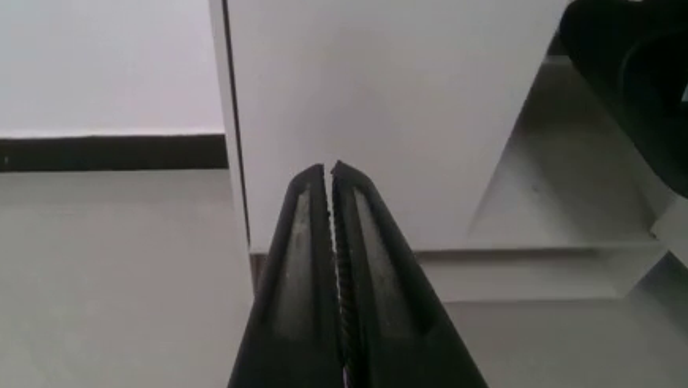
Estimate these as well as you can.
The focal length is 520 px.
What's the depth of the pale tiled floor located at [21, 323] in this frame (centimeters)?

Around 53.2 centimeters.

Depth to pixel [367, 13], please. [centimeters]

Around 31.4 centimeters.

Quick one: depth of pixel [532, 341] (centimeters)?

Around 59.7 centimeters.

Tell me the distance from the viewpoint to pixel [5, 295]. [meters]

Around 0.548 meters.

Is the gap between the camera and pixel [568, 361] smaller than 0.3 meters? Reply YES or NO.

NO.

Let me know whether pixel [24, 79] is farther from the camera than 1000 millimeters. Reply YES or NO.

NO.

